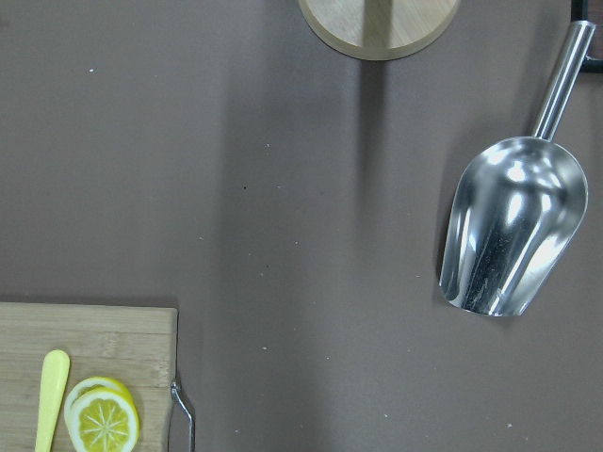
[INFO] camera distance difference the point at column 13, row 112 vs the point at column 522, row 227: 6.3cm
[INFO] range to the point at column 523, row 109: 38.1cm
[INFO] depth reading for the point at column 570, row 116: 37.9cm
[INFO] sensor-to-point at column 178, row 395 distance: 37.4cm
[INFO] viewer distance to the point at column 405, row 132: 38.6cm
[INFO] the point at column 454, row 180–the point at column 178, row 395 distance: 30.3cm
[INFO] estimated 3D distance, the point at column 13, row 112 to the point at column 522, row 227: 46.3cm
